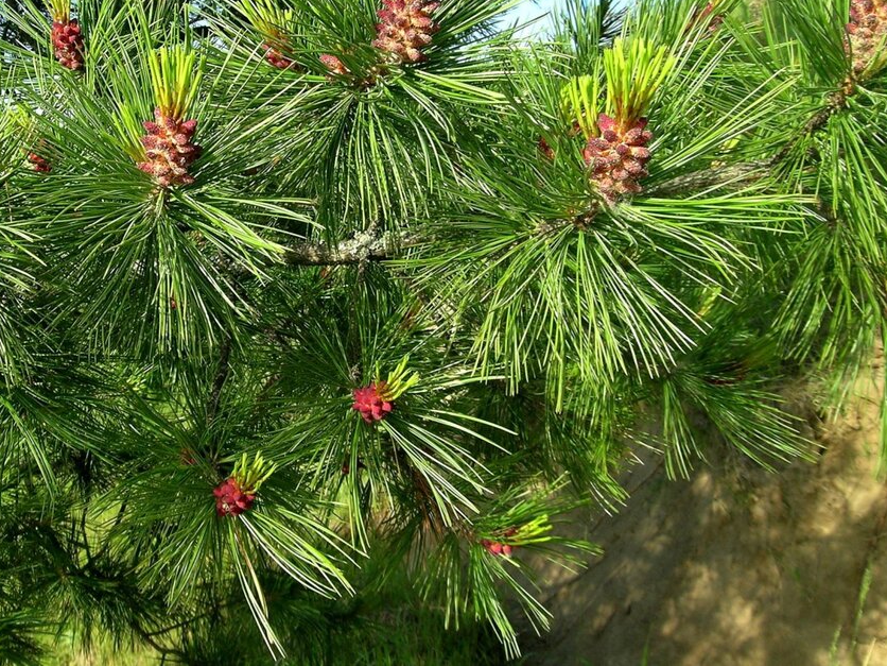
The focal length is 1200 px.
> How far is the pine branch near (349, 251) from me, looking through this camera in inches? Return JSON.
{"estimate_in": 26.2}
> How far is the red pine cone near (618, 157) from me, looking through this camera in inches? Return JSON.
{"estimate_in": 18.6}
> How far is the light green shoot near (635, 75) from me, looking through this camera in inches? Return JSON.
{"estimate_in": 17.9}
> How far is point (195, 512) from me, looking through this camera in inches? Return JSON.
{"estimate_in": 22.7}
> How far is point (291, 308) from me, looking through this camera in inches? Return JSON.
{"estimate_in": 27.3}
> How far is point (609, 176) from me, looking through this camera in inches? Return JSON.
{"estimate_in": 18.9}
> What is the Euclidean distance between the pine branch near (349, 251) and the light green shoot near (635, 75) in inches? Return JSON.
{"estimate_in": 9.6}
